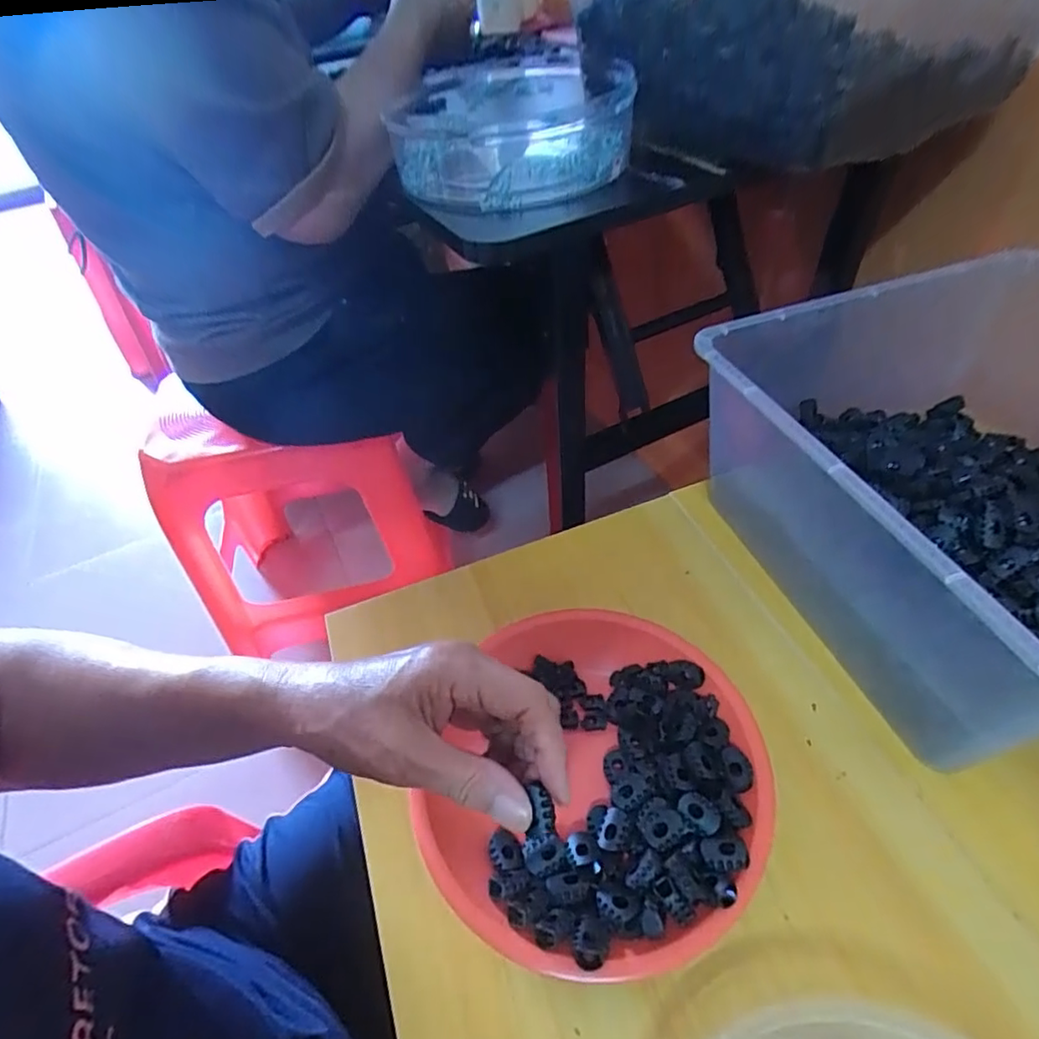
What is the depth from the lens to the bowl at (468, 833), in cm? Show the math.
Edge pixels: (591, 609), (591, 984)
Physical size across the view ≈ 21.7 cm
Size in the image = 984 - 609 = 375 px
Focal length ≈ 580 px
Distance from the camera = focal length × physical size / size in the image = 580 × 21.7 / 375 = 33.6 cm
